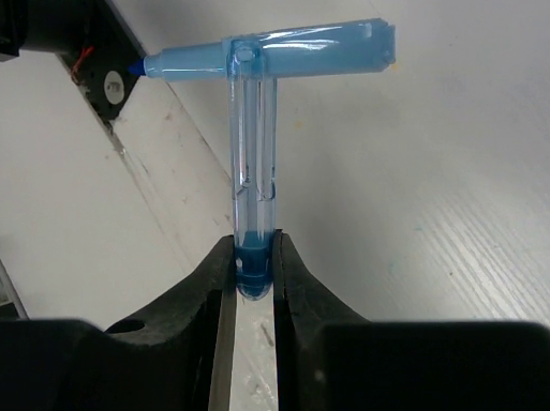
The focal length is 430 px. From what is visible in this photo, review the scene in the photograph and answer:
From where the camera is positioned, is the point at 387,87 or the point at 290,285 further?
the point at 387,87

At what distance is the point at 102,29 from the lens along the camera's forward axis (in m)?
0.360

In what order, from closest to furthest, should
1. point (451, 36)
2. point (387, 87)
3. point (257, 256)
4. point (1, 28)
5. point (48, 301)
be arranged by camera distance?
1. point (257, 256)
2. point (451, 36)
3. point (387, 87)
4. point (1, 28)
5. point (48, 301)

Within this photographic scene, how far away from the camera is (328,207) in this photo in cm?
26.5

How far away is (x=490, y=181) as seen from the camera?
0.205 metres

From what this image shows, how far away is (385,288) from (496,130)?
10.8cm

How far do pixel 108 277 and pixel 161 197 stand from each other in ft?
0.475

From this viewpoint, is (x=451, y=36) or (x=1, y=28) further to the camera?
(x=1, y=28)

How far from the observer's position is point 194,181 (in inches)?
13.18

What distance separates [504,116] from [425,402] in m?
0.198

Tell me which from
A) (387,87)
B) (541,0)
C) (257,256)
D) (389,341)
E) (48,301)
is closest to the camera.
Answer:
(389,341)

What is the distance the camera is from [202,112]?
31.5cm

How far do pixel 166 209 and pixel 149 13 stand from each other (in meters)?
0.160

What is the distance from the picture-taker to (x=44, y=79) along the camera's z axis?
1.500ft

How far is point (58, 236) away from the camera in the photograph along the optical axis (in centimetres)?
50.6

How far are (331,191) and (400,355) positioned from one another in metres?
0.231

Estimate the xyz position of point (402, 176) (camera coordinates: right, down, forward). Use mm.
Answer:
(70, -16, 232)

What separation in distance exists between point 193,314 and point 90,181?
402mm

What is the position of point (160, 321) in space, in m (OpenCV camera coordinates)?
(-0.020, 0.021, 0.076)

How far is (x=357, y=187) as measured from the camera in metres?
0.250

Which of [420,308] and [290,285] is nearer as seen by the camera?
[290,285]

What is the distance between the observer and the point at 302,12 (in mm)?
247

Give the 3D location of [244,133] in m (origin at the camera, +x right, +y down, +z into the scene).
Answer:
(-0.009, -0.021, 0.124)
